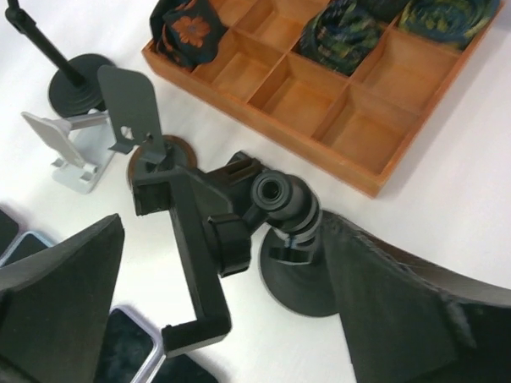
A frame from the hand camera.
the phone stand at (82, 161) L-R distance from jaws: 17.8 centimetres left.
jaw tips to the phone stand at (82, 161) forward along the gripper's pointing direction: 22.5 centimetres.
